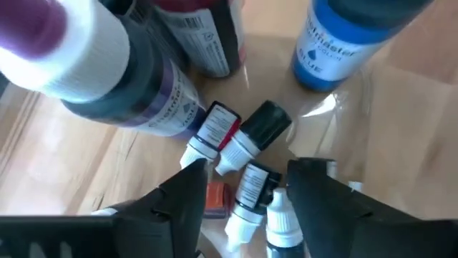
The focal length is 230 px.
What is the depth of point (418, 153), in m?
0.13
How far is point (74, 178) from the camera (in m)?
0.16
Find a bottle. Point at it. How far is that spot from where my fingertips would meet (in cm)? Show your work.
Where the fingertips would meet: at (252, 171), depth ≈ 11.0 cm
Bottle: at (265, 125), depth ≈ 12.3 cm
Forward = object depth - fingertip depth = 12.3 - 11.0 = 1.3 cm
Right of the fingertips ≈ 0.8 cm
Down from the fingertips ≈ -2.2 cm
Distance = √(forward² + right² + down²) = √(1.3² + 0.8² + (-2.2)²) = 2.7 cm
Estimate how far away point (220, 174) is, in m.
0.13
